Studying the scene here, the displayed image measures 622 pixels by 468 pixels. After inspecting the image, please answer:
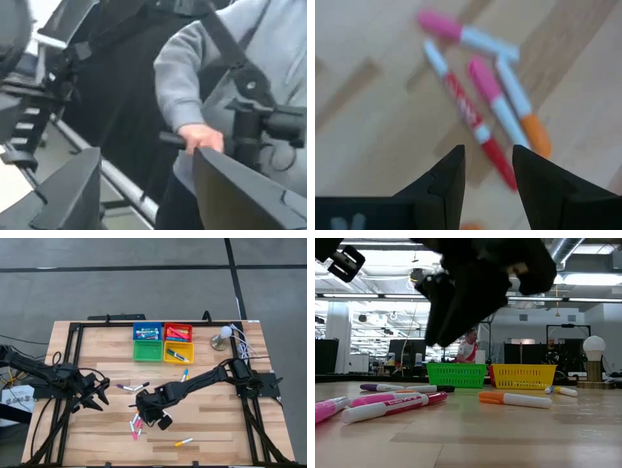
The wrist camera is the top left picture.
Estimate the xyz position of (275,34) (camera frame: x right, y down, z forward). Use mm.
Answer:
(250, -167, 739)

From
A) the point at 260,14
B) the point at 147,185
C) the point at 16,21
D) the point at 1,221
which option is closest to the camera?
the point at 1,221

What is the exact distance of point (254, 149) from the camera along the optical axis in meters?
0.562

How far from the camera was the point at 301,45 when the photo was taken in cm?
71.5

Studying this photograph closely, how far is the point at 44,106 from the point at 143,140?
157.4 cm

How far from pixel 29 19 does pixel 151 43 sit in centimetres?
221.4

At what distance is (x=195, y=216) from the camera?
34.52 inches

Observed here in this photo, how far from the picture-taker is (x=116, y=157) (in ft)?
8.263

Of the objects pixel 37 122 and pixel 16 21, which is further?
pixel 37 122

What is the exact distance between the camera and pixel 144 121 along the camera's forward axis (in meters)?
2.382

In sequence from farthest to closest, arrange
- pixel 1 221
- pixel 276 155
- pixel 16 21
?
pixel 276 155 → pixel 16 21 → pixel 1 221

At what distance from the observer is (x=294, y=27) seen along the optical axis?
72.5 cm

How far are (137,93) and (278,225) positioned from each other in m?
2.377

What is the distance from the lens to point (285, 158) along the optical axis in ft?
2.218

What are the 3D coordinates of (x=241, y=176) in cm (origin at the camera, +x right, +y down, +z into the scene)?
(2.1, 1.5, 8.5)

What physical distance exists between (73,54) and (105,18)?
1808mm

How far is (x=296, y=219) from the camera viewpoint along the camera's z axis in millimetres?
65

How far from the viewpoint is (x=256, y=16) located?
767 mm

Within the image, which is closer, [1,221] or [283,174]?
[1,221]

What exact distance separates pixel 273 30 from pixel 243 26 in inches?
2.48

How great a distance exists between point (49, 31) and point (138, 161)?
106.6cm

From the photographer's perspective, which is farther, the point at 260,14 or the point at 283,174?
the point at 260,14

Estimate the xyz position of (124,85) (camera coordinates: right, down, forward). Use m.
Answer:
(-0.216, -0.219, 2.502)
